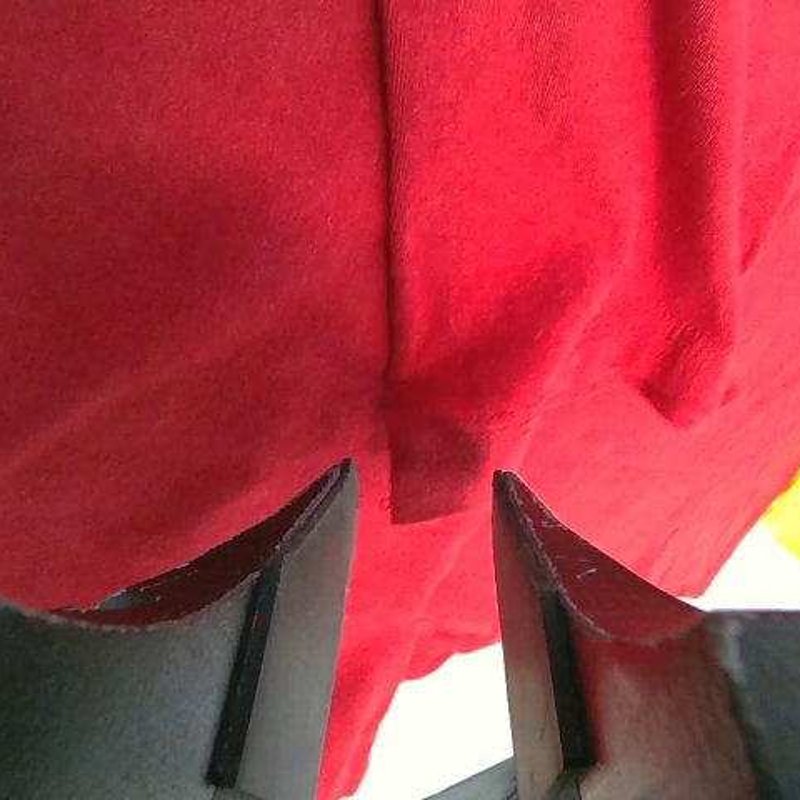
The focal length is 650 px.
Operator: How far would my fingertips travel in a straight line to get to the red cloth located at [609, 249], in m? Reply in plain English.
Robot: Looks like 0.078 metres.
